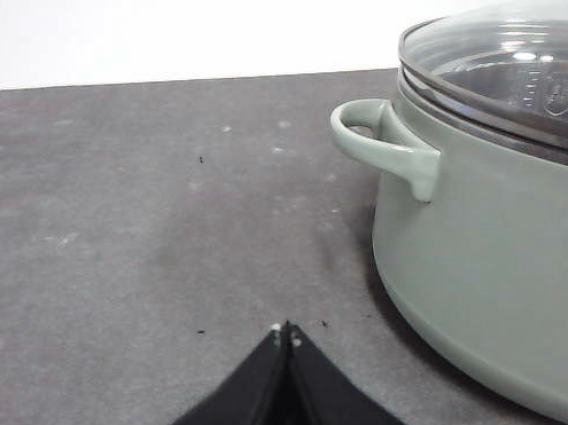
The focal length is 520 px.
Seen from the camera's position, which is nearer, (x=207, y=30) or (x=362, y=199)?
(x=362, y=199)

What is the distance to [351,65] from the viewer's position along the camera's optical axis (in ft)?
2.609

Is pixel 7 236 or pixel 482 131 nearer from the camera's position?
pixel 482 131

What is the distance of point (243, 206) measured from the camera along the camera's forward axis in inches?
17.14

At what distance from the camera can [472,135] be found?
207 millimetres

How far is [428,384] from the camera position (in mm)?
268

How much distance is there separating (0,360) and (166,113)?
15.79 inches

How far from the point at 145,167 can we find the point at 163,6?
320 millimetres

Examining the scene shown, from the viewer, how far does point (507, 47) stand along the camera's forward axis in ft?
1.089

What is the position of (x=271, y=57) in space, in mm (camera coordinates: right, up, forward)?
(-18, 225, 773)

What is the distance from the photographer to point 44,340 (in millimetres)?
302

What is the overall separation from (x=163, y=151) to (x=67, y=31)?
30.7 cm

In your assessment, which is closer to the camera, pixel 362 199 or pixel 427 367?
pixel 427 367

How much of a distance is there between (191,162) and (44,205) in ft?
0.455

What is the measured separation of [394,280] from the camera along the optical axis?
0.284 m

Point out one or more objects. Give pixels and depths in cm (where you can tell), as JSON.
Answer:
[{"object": "pot", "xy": [507, 260], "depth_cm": 20.9}, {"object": "glass lid", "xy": [536, 77]}]

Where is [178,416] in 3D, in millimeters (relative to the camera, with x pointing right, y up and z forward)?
(-52, -101, 255)

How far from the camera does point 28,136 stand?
1.902 feet
